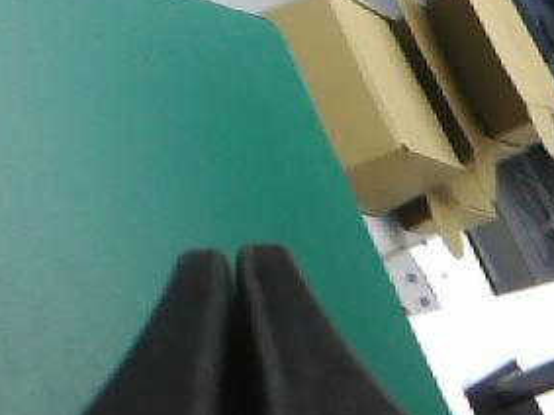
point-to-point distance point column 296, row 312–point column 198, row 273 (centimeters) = 1.4
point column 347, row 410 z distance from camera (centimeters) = 8.4
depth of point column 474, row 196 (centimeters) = 126.5
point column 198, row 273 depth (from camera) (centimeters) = 11.0
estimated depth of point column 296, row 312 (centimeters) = 10.0
